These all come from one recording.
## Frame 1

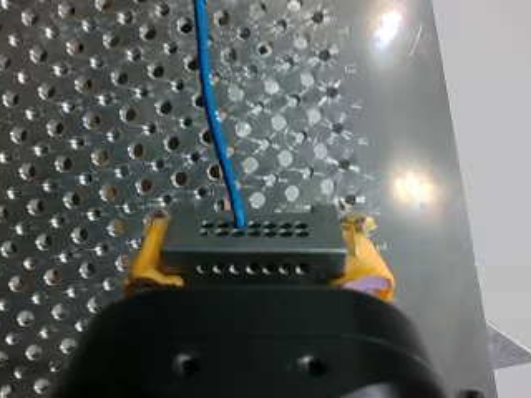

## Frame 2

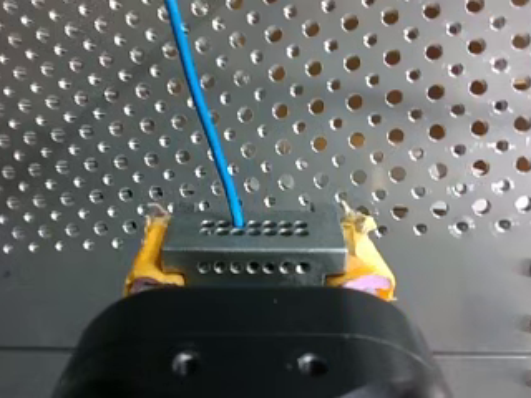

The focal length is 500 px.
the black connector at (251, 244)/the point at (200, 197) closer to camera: The black connector at (251, 244)
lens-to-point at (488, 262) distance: 274 millimetres
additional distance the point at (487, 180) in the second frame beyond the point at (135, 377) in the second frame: 197 millimetres
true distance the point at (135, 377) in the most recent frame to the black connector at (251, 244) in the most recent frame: 48 millimetres
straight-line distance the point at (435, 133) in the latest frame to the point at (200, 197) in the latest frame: 138 millimetres
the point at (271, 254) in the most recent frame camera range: 112 millimetres
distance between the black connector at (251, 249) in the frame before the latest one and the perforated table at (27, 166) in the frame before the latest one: 212 millimetres
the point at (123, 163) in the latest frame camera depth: 308 millimetres
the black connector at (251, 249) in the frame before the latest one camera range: 111 millimetres
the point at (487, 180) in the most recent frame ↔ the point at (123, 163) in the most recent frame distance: 209 millimetres
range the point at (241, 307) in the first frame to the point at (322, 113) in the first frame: 212 millimetres
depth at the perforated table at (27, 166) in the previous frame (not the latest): 277 millimetres
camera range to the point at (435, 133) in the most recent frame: 270 millimetres
